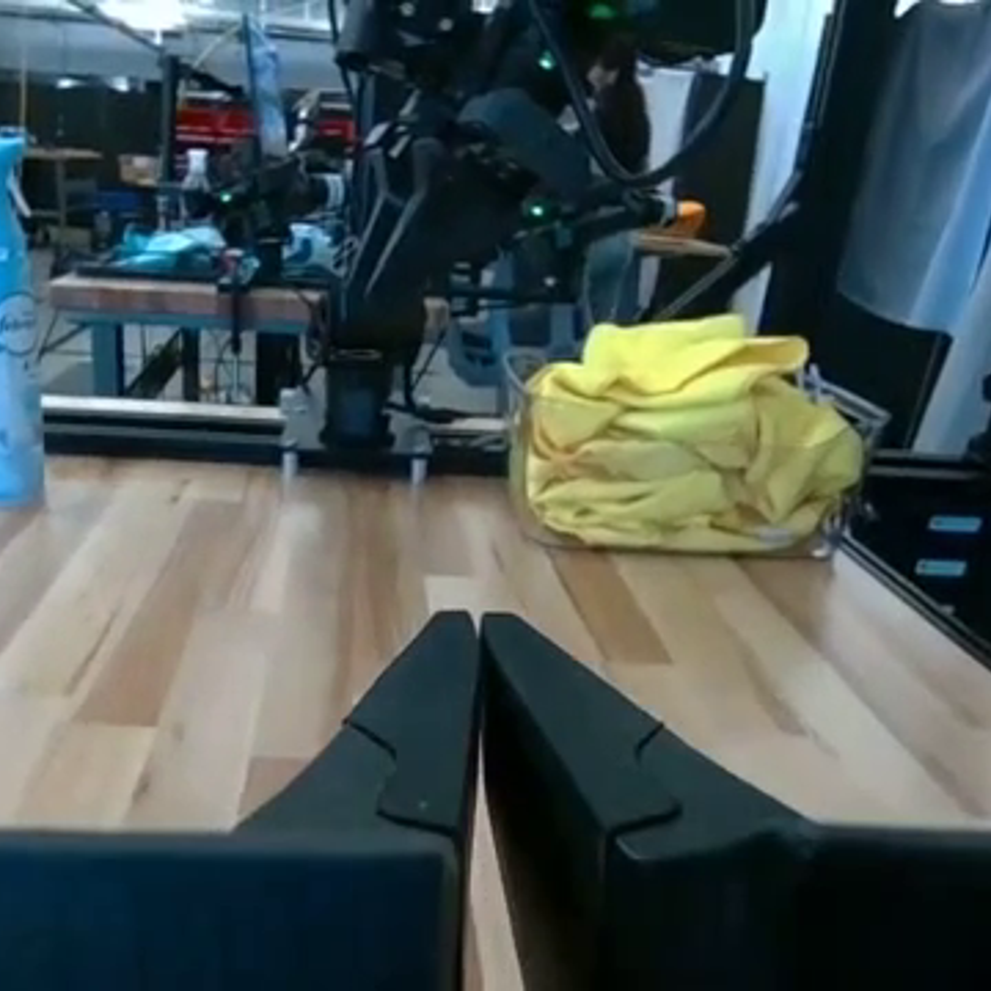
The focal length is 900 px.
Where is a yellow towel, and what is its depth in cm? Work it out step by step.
Pixel: (686, 455)
Endpoints: (527, 434), (857, 434)
Span in pixels = 857 - 527 = 330 px
True span: about 22.6 cm
Depth = focal length * true span / span in pixels = 900 * 22.6 / 330 = 61.6 cm
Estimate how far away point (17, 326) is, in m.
0.595
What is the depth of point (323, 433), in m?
0.760
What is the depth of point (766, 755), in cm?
41.4
